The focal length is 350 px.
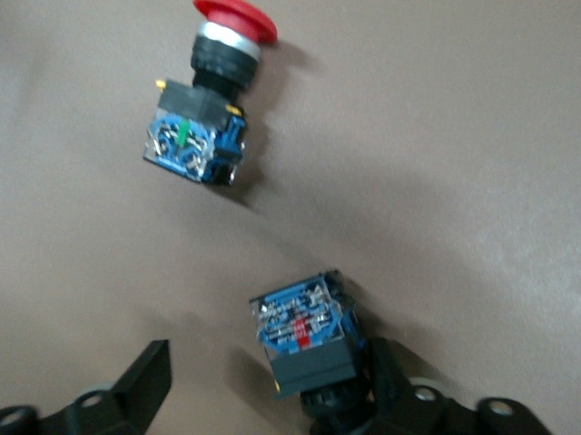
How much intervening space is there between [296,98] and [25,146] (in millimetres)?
185

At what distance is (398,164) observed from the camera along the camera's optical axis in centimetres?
15.0

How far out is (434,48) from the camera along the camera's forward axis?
0.146m

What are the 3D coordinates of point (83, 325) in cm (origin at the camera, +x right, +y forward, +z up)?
(-12.4, 20.6, -6.4)

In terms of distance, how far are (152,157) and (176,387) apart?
4.72 inches

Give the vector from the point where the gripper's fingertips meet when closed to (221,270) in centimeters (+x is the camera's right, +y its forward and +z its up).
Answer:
(-2.5, 1.3, 3.4)

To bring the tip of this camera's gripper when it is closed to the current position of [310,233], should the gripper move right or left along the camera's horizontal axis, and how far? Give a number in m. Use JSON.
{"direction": "right", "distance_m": 0.019}

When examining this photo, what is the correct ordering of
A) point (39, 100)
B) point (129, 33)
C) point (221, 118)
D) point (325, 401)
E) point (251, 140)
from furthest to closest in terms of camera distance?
1. point (39, 100)
2. point (129, 33)
3. point (251, 140)
4. point (221, 118)
5. point (325, 401)

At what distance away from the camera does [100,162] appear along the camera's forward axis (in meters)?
0.205

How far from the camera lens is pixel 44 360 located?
0.216 metres

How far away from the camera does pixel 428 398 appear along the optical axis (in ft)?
0.335

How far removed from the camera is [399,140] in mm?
150

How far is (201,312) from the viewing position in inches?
7.11

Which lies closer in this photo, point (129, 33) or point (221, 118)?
point (221, 118)

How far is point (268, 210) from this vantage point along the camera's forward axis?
0.556ft

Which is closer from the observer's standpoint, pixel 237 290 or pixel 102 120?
pixel 237 290

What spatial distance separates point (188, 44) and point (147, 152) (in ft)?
0.230

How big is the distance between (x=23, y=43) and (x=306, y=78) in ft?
0.658

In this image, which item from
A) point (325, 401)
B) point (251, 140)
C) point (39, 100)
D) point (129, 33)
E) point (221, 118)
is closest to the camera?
point (325, 401)

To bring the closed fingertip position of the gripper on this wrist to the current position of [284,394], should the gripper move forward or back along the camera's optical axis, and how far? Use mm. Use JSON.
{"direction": "back", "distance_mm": 30}

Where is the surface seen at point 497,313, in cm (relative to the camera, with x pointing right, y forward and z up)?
(8.0, 13.7, -3.7)

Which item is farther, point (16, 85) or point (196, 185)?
point (16, 85)

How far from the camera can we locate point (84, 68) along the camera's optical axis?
8.31 inches

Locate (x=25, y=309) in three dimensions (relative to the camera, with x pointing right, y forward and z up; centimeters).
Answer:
(-17.0, 22.2, -5.8)

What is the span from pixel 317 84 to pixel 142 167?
4.15 inches

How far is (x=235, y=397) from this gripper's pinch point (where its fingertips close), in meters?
0.035

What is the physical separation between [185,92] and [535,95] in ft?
0.463
